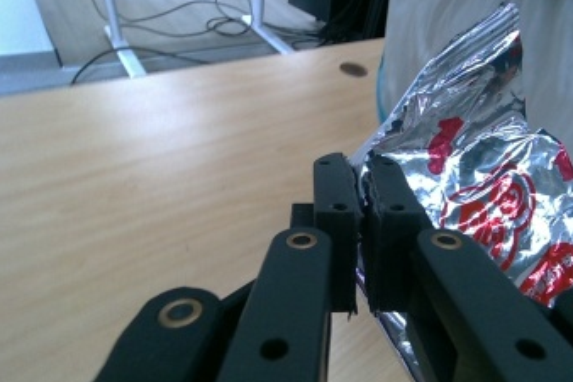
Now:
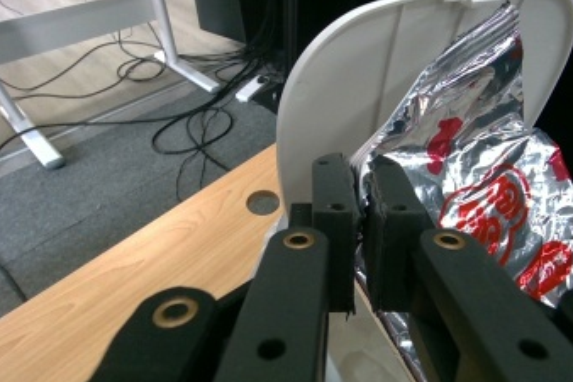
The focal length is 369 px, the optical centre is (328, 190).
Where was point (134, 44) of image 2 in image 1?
[226, 7]
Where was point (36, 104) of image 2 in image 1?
[133, 33]
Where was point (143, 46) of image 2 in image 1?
[233, 10]
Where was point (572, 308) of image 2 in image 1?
on the gripper
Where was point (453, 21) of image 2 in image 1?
out of view
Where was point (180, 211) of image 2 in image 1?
[283, 57]
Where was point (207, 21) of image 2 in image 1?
out of view
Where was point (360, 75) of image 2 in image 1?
out of view
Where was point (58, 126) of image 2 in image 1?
[150, 52]
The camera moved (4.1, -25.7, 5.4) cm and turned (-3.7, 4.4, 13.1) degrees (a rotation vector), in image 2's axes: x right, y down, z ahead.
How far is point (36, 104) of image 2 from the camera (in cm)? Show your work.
Same point in image 1: (133, 33)
Lens distortion: small
With the camera's turn undone = (133, 33) rotated by (3.7, -4.4, -13.1) degrees = (53, 52)
Parallax in y = 52 − 104 = -52 px
Pixels from centre = 52 − 190 = -138 px
Depth = (focal length × move down − pixels from centre × move ahead) / parallax = (369 × (-25.7) − (-138) × 5.4) / (-52) = (-9483.3 − (-745.2)) / (-52) = -8738.1 / (-52) = 168.0 cm
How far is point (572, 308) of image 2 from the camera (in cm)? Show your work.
Same point in image 1: it moves with the camera, so can't triangulate
Depth by eye ≈ 5.9 cm
